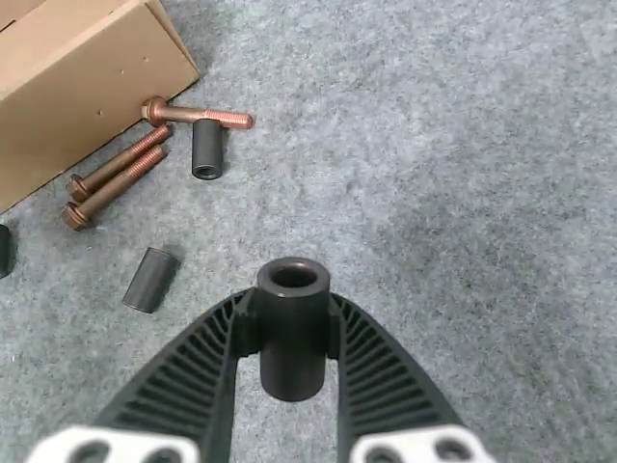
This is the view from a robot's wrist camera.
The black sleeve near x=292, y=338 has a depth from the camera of 0.120 m.
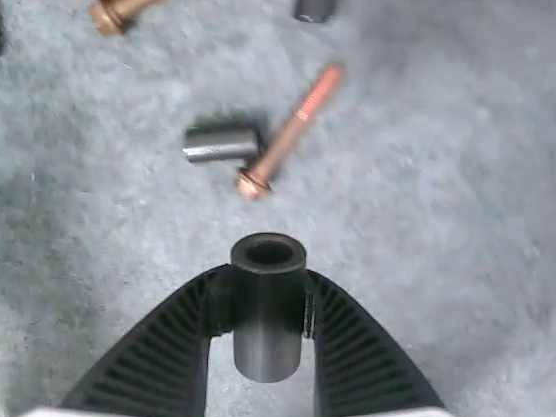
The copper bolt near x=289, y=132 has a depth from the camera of 0.209 m.
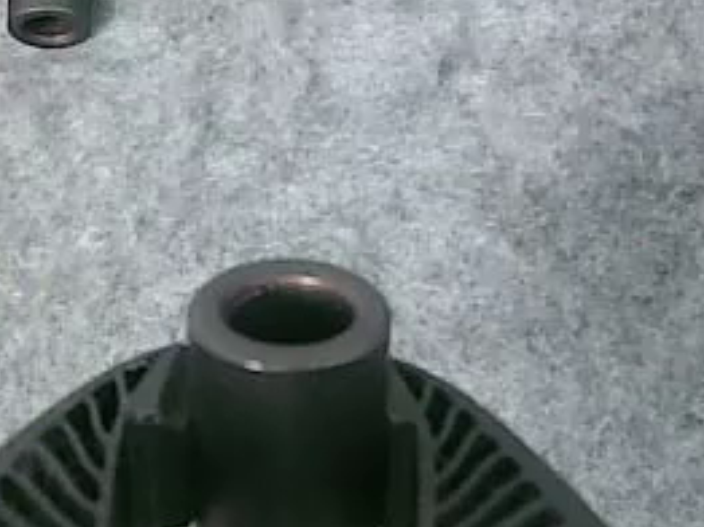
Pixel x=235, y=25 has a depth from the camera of 0.258 m.
